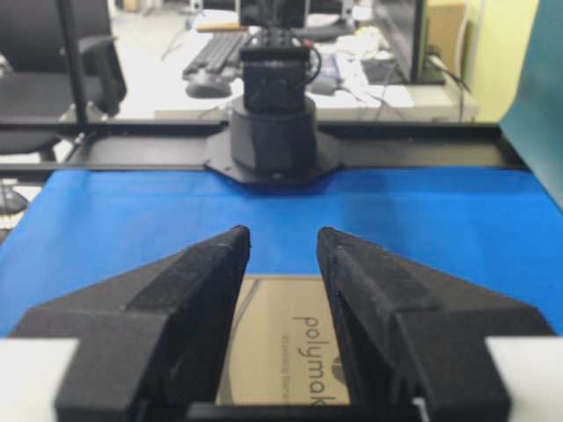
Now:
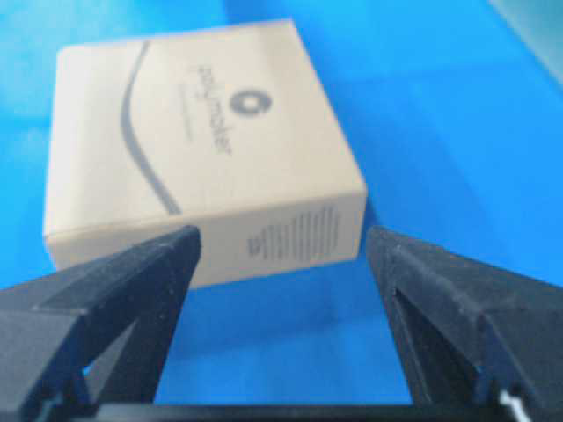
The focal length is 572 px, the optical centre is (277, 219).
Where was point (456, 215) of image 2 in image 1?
out of view
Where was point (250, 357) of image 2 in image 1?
out of view
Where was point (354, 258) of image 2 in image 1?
out of view
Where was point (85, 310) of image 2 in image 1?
on the gripper
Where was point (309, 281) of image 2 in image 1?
out of view
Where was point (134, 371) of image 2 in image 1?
on the gripper
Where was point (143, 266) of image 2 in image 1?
on the gripper
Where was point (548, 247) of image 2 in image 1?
out of view
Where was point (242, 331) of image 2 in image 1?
out of view
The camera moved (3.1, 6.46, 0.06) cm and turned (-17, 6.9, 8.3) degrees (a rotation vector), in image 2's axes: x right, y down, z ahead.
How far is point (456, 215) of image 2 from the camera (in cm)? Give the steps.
In image 1: out of view, so can't triangulate
Depth by eye ≈ 44.4 cm
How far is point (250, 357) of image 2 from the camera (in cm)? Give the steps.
In image 1: out of view, so can't triangulate
Depth by eye ≈ 36.5 cm
